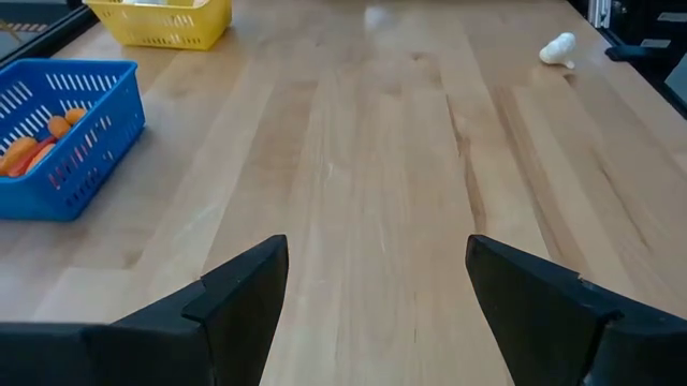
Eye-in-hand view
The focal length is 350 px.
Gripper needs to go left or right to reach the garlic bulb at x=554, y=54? right
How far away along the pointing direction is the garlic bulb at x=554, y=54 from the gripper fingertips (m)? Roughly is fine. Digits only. 0.34
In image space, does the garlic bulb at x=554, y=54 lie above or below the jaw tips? above
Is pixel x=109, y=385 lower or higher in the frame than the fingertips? lower
